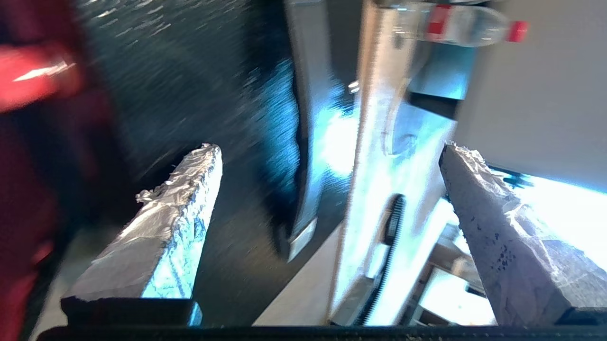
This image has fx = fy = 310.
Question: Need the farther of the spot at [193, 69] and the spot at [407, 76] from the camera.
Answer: The spot at [407, 76]

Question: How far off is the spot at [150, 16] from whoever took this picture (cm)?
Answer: 18.5 cm

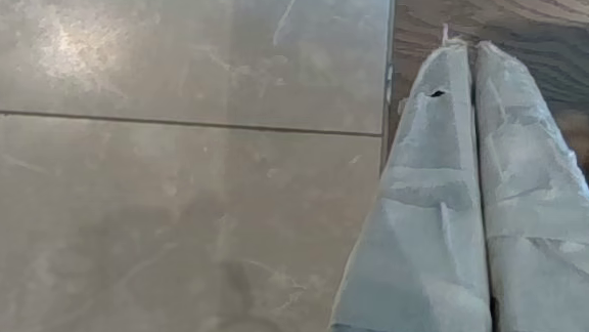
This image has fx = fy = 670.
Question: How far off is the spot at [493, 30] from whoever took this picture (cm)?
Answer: 53.2 cm

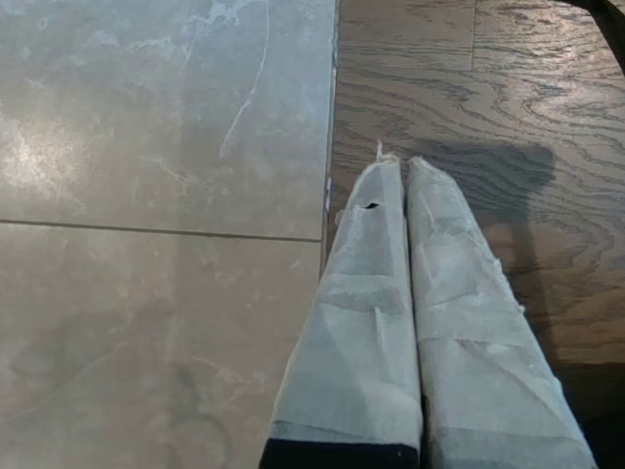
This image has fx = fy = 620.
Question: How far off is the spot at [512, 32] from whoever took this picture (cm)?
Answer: 53.6 cm

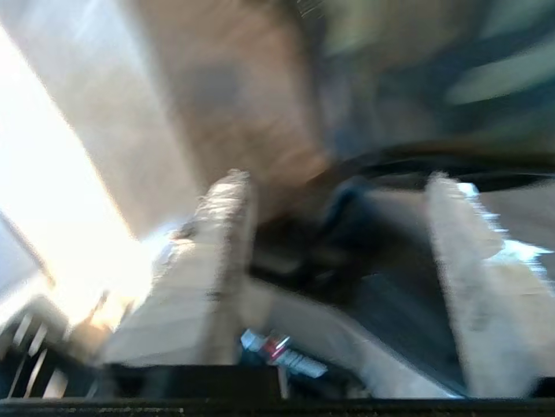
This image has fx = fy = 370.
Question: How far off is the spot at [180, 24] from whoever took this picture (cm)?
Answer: 56.6 cm

